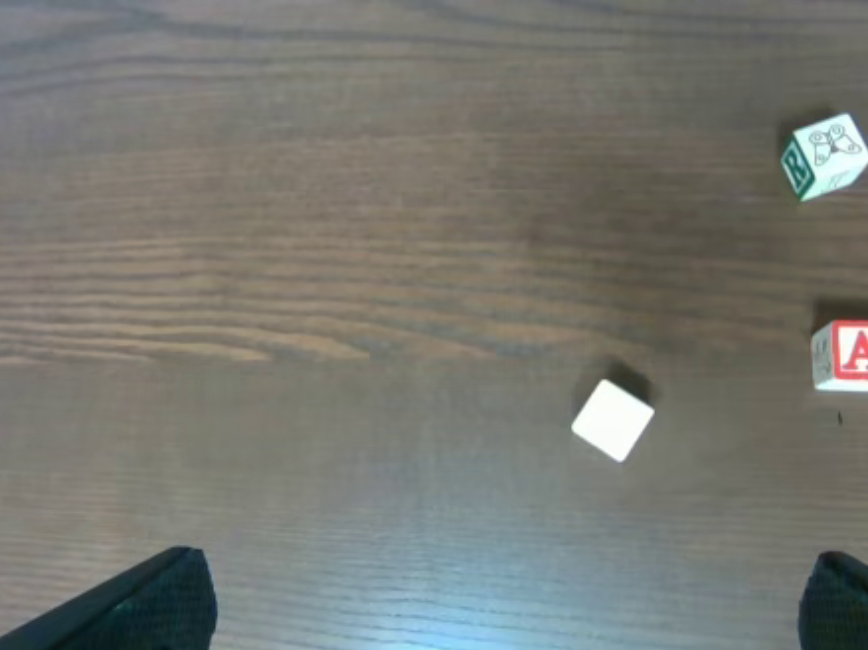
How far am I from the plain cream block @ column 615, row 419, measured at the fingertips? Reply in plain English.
Straight-line range from the fingertips to the plain cream block @ column 615, row 419: 23.0 centimeters.
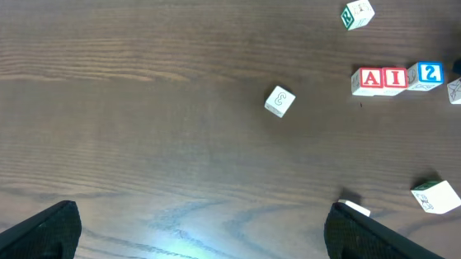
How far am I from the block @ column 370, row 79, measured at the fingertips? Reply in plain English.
Straight-line range from the fingertips to the block @ column 370, row 79: 36.6 centimeters.
